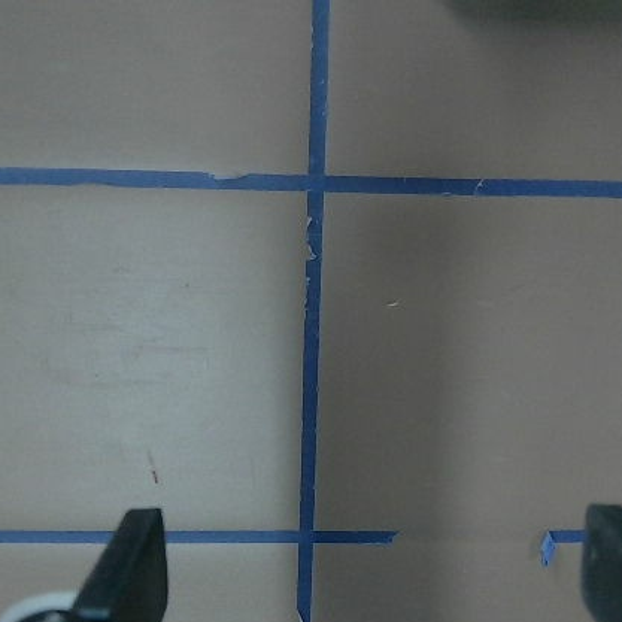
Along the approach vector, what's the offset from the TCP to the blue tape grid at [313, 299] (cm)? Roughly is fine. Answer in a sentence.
The forward distance from the fingertips along the tool axis to the blue tape grid at [313, 299] is 29 cm.
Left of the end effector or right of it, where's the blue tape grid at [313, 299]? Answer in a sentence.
For alignment with the blue tape grid at [313, 299], the direction of travel is left.
